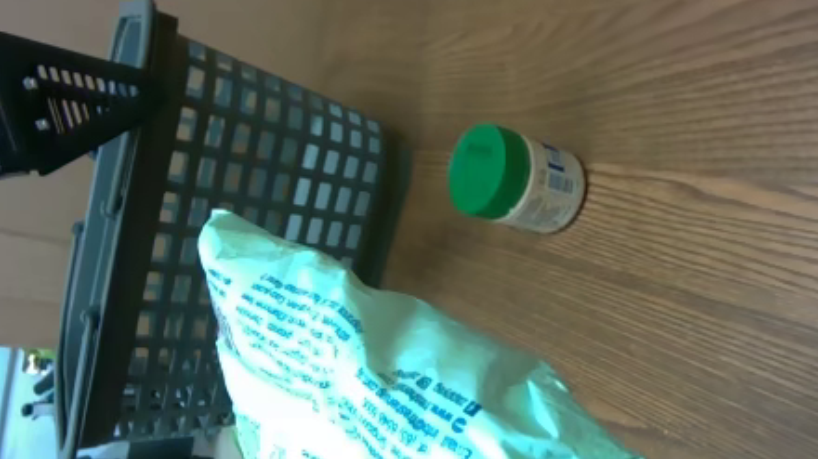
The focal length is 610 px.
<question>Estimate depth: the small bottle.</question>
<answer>Relative to the camera, the small bottle sits at a depth of 0.408 m.</answer>
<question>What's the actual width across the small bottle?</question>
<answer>The estimated width of the small bottle is 0.062 m.</answer>
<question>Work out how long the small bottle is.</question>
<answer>The longest visible dimension of the small bottle is 0.101 m.</answer>
